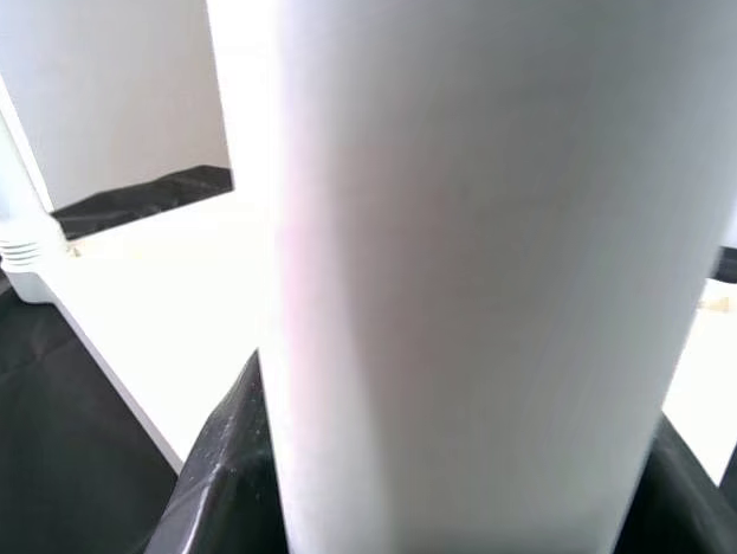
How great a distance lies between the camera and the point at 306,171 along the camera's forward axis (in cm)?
4.6

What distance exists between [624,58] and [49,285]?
400 millimetres

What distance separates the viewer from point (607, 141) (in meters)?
0.042

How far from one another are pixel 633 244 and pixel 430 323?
2.1 centimetres

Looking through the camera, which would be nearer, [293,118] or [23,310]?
[293,118]

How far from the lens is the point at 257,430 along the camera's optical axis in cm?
6.3

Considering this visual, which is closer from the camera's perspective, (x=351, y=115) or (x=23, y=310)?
(x=351, y=115)

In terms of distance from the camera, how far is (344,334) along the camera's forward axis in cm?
5.1

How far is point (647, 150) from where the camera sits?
4.3cm

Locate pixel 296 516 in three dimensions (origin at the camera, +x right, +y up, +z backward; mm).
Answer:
(-9, -31, -62)

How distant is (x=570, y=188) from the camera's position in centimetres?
4.4

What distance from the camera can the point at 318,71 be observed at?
0.139ft

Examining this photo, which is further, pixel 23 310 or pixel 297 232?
pixel 23 310

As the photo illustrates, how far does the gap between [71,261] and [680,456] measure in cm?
42.2

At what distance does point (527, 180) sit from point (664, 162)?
0.013m

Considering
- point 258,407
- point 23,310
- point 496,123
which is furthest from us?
point 23,310

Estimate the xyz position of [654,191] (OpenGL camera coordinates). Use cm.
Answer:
(2.7, 0.8, -4.5)

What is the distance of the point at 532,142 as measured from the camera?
0.138 ft

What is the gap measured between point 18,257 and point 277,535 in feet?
1.262

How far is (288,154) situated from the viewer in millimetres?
47

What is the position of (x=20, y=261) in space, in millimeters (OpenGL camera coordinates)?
(-258, 12, -353)

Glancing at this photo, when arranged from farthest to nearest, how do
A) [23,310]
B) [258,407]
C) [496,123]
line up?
[23,310]
[258,407]
[496,123]
